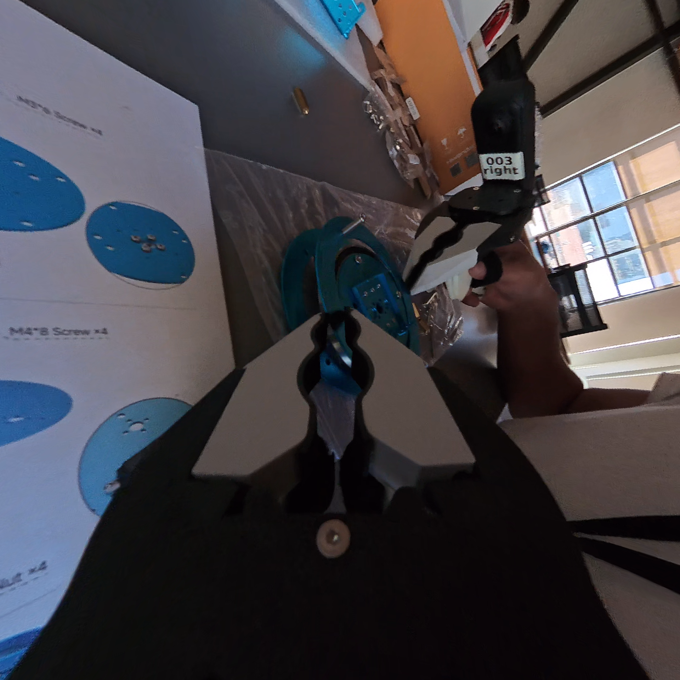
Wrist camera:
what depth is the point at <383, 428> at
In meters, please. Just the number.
0.075
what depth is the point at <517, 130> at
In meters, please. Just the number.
0.232
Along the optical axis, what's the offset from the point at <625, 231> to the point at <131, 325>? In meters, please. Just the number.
-4.401
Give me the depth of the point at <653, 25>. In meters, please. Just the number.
4.041
